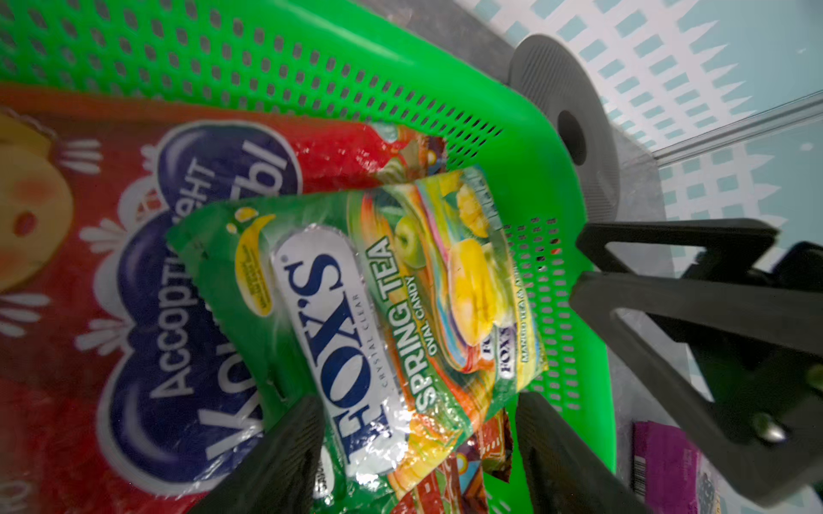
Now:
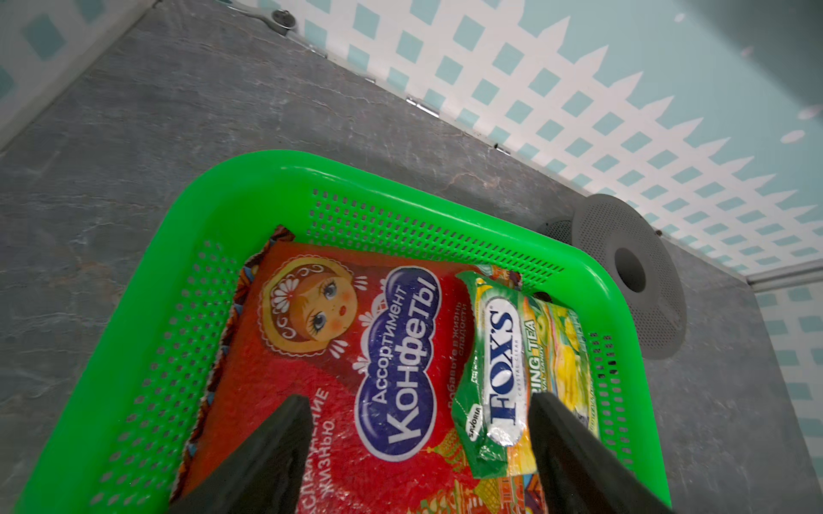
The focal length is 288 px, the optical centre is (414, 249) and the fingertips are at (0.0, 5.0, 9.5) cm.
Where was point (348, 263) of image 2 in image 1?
[40, 113]
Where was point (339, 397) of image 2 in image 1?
[38, 421]
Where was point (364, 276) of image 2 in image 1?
[93, 142]
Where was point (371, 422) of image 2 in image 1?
[156, 437]
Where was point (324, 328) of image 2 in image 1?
out of view
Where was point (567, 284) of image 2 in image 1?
[502, 149]
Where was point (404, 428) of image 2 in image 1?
[245, 421]
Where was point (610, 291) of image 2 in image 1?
[556, 152]
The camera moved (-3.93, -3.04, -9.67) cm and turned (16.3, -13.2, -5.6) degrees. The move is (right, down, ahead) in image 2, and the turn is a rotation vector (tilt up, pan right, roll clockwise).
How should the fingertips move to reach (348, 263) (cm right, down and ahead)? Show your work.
In image 1: (40, 113)
Lens distortion: small
Without the rotation = (40, 113) rotated by (-16.3, 13.2, 5.6) degrees = (206, 198)
Disparity in x = 206 − 348 = -142 px
Pixels from centre = 206 − 414 = -208 px
Depth = (focal length × move right − pixels from centre × move ahead) / disparity = (288 × (-3.93) − (-208) × (-9.67)) / (-142) = (-1131.84 − 2011.36) / (-142) = -3143.2 / (-142) = 22.1 cm
Right of the camera = (x − centre x) × depth / focal length = (348 − 414) × 22.1 / 288 = -5.1 cm
Down from the camera = (y − centre y) × depth / focal length = (263 − 249) × 22.1 / 288 = 1.1 cm
From the fingertips = (right, down, depth) − fingertips = (-5.1, 1.1, 22.1) − (0.0, 5.0, 9.5) = (-5.1, -3.9, 12.6) cm
Would closing now pinch that exact spot? no
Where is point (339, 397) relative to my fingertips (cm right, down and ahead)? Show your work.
In image 1: (38, 421)
Lens distortion: small
Without the rotation = (38, 421) rotated by (-16.3, 13.2, 5.6) degrees = (114, 455)
Disparity in x = 114 − 339 = -225 px
Pixels from centre = 114 − 414 = -300 px
Depth = (focal length × move right − pixels from centre × move ahead) / disparity = (288 × (-3.93) − (-300) × (-9.67)) / (-225) = (-1131.84 − 2901) / (-225) = -4032.84 / (-225) = 17.9 cm
Right of the camera ≈ -4.7 cm
Down from the camera ≈ 8.6 cm
From the fingertips = (right, down, depth) − fingertips = (-4.7, 8.6, 17.9) − (0.0, 5.0, 9.5) = (-4.7, 3.6, 8.4) cm
Would closing now pinch that exact spot? no
